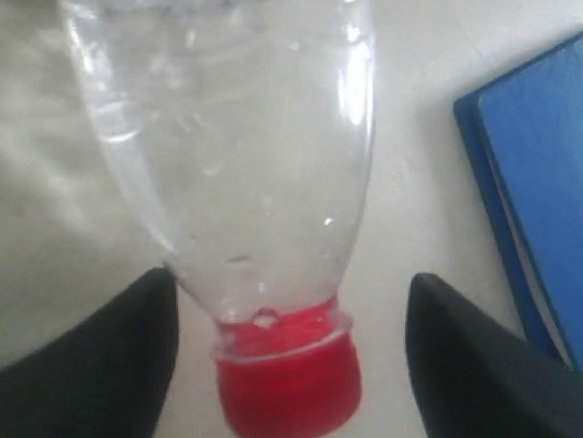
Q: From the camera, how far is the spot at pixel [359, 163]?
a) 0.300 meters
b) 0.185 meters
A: b
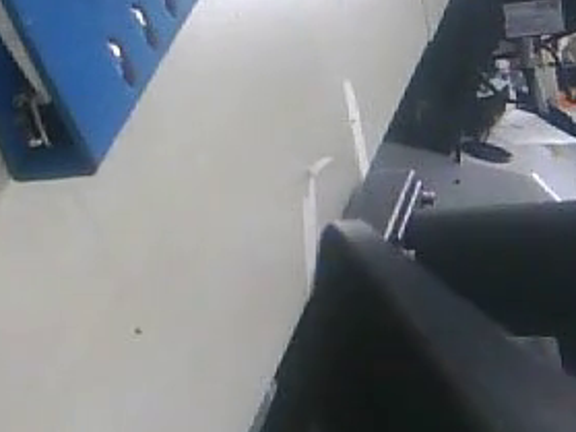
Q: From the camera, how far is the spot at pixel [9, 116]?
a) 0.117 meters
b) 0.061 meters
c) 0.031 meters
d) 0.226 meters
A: d
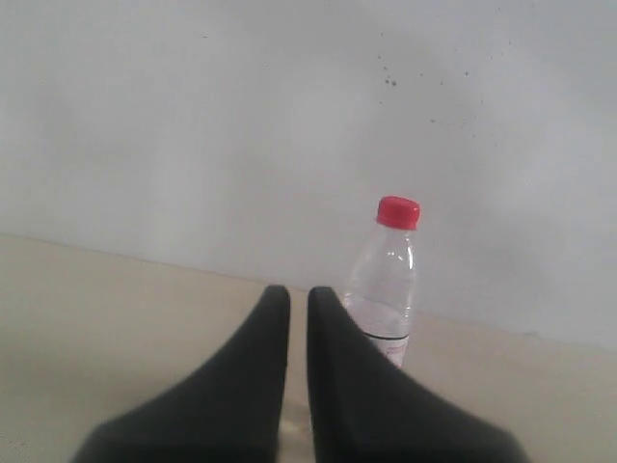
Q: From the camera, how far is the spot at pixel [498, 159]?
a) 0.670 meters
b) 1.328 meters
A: a
